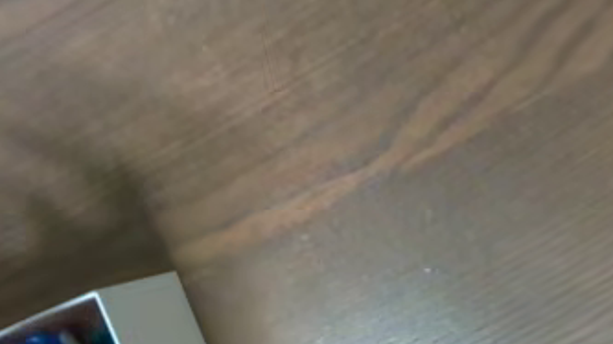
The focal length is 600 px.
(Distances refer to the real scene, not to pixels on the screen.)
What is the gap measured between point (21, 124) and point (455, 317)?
325mm

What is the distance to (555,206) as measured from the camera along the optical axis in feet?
1.141

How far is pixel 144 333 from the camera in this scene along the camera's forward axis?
1.121 feet

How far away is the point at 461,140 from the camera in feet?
1.196

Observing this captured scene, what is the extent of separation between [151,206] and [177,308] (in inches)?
2.80

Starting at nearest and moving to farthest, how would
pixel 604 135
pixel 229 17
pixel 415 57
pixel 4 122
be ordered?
pixel 604 135 → pixel 415 57 → pixel 229 17 → pixel 4 122

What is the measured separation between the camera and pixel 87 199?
42.5 centimetres

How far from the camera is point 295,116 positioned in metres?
0.392

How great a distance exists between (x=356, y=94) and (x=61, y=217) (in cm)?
22.0

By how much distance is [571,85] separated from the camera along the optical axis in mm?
350

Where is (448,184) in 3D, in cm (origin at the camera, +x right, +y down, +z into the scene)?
(8.9, 0.8, 36.5)

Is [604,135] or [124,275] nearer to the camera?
[604,135]

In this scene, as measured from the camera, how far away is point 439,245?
36.4cm

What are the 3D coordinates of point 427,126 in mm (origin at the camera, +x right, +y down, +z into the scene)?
(77, -29, 370)

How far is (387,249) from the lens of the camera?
372 millimetres

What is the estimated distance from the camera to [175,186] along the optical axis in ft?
1.345

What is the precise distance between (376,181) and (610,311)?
16.2 cm

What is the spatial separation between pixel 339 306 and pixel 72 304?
153 mm

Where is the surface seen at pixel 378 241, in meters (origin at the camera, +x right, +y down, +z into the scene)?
(0.046, 0.044, 0.373)

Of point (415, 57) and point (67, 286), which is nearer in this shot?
point (415, 57)

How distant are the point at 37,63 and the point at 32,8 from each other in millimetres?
40

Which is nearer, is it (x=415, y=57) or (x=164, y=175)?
(x=415, y=57)

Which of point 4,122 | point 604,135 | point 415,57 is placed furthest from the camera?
point 4,122
